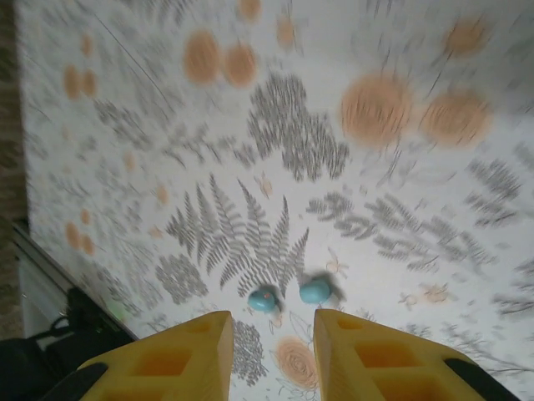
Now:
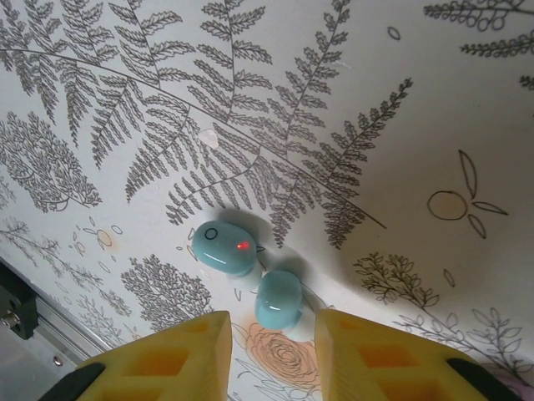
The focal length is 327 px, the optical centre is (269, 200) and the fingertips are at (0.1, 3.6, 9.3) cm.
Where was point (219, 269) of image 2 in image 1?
[259, 308]
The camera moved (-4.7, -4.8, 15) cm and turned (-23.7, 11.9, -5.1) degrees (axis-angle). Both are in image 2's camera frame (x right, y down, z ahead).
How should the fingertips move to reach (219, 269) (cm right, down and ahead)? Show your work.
Match in image 1: (259, 308)
Lens distortion: small
Corrected for the turn = (259, 308) rotated by (23.7, -11.9, 5.1) degrees = (187, 165)
Shift in y = 165 − 269 = -104 px
Pixels from centre = 165 − 200 = -35 px
Depth = (focal length × move down − pixels from centre × move ahead) ÷ shift = (327 × (-4.8) − (-35) × 15) ÷ (-104) = (-1569.6 − (-525)) ÷ (-104) = -1044.6 ÷ (-104) = 10.0 cm
Right of the camera = (x − centre x) × depth ÷ focal length = (219 − 269) × 10.0 ÷ 327 = -1.5 cm
Down from the camera = (y − centre y) × depth ÷ focal length = (269 − 200) × 10.0 ÷ 327 = 2.1 cm
Offset = (right, down, depth) − fingertips = (-1.5, 2.1, 10.0) − (0.1, 3.6, 9.3) = (-1.6, -1.5, 0.7) cm
If I closed now, would that point be between the fingertips? maybe
